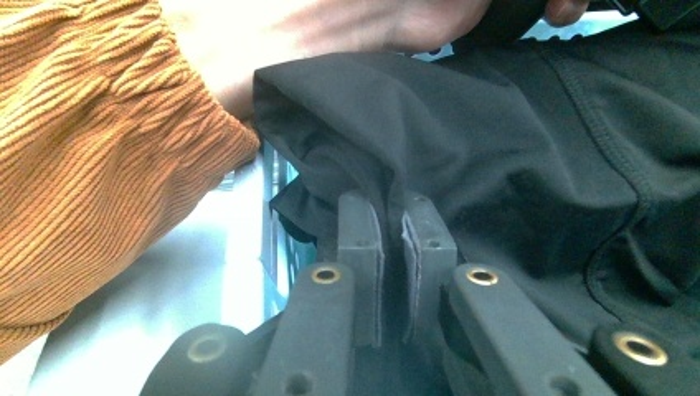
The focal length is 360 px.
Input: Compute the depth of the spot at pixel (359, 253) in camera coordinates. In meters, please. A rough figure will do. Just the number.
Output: 0.08
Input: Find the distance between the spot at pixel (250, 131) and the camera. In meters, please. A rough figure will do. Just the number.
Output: 0.14
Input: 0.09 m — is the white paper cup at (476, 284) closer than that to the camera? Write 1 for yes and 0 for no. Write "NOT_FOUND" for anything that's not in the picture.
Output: NOT_FOUND
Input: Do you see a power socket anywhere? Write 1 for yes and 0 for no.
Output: 0
